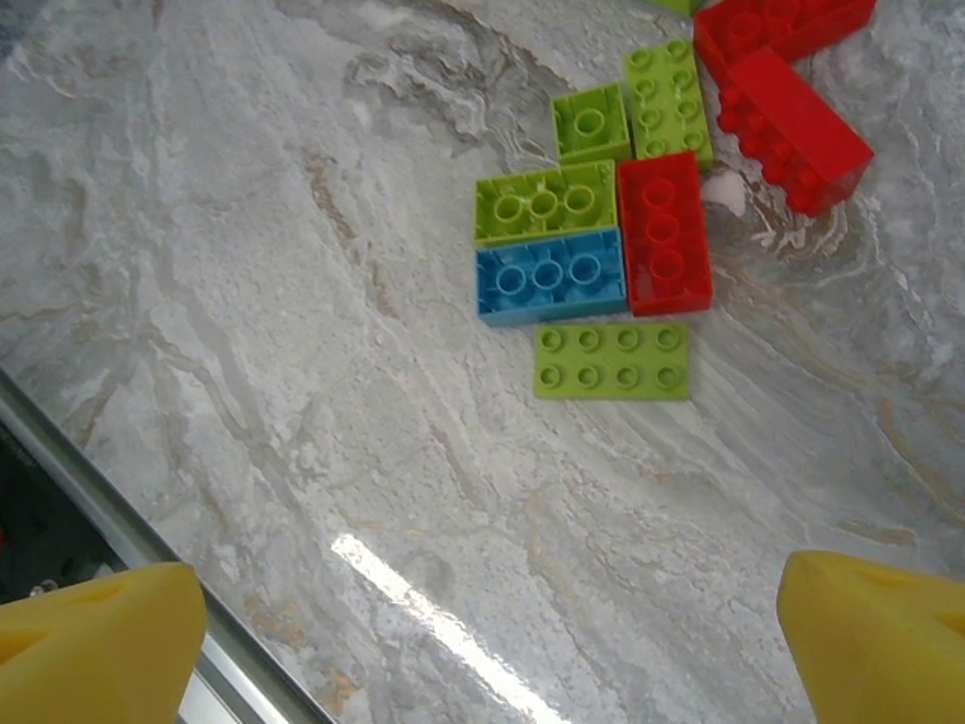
From the camera's view, to which side is the lime green brick @ (591, 124) displaced from the gripper, left or right?
right
Are both of these false from the camera's view: 'the red lego @ (658, 189) is left of the gripper' and 'the gripper is right of the red lego @ (658, 189)'?
yes
If the gripper moves left in the camera's view, relative to the red lego @ (658, 189) is it heading away from it or toward it?
away from it
